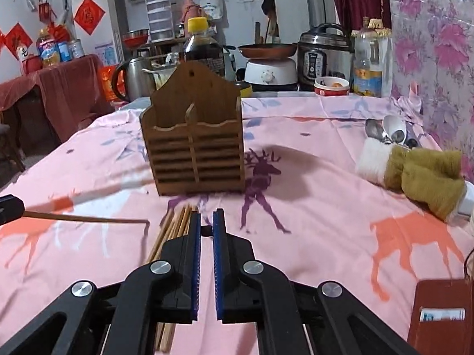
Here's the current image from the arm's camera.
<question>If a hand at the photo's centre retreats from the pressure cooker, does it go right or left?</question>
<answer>Left.</answer>
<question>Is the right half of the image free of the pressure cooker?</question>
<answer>No.</answer>
